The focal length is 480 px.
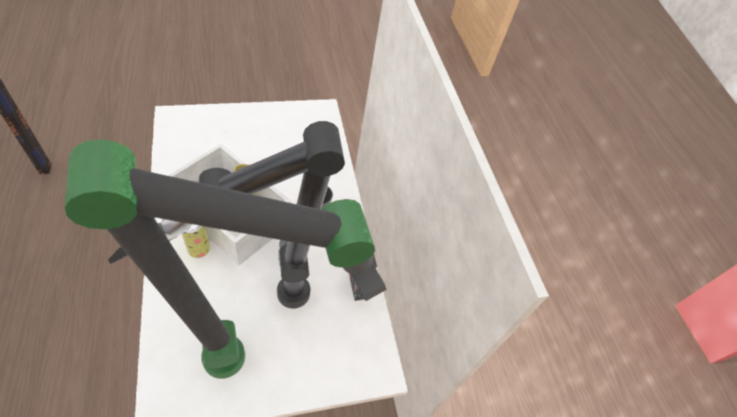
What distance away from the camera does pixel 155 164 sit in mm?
1518

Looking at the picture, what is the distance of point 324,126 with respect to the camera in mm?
856

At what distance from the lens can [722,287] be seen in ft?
6.675

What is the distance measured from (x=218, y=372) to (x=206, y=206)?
2.101ft

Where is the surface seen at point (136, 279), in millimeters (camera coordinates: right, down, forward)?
(-967, 296, 2010)

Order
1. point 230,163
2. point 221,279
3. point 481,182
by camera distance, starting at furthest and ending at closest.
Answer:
point 230,163 > point 221,279 > point 481,182

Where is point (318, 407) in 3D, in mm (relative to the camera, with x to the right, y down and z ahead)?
(-120, 479, 1155)

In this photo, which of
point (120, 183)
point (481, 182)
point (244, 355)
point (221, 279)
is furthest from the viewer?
point (221, 279)

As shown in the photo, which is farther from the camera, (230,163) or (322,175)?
(230,163)

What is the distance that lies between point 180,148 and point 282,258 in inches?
25.84

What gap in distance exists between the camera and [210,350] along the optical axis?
1.063 metres

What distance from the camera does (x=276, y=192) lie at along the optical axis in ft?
4.484

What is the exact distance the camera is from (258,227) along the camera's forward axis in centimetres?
69.2

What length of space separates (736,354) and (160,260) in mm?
2377

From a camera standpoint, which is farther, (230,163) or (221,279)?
(230,163)

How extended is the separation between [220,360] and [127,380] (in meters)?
0.930

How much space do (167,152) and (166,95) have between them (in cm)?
128.2

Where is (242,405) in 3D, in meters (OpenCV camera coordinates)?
(-0.298, 0.464, 1.135)

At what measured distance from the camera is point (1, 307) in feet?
6.129

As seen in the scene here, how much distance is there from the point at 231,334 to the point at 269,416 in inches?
8.50

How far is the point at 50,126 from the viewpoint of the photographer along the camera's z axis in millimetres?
2430

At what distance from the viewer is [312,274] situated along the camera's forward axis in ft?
4.471

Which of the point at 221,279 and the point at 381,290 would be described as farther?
the point at 221,279
